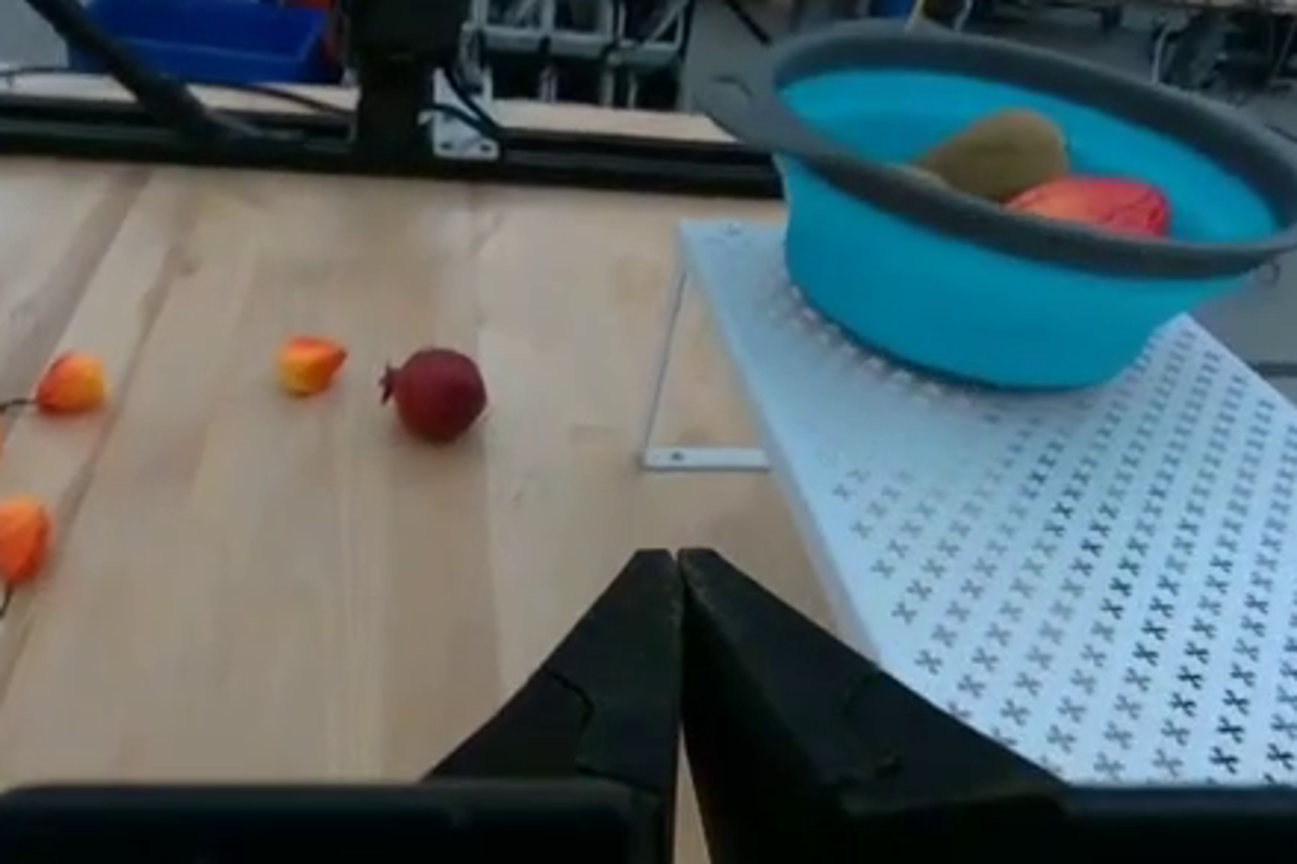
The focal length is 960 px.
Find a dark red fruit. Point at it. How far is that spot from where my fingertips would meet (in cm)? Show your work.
Where the fingertips would meet: pixel (674, 588), depth ~ 10.9 cm
Dark red fruit: pixel (434, 387), depth ~ 48.4 cm
Forward = object depth - fingertip depth = 48.4 - 10.9 = 37.5 cm
Right of the fingertips ~ -8.5 cm
Down from the fingertips ~ -3.8 cm
Straight-line distance = sqrt(forward**2 + right**2 + down**2) = sqrt(37.5**2 + (-8.5)**2 + (-3.8)**2) = 38.6 cm
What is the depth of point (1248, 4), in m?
2.27
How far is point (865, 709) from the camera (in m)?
0.07
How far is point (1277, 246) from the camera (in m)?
0.28
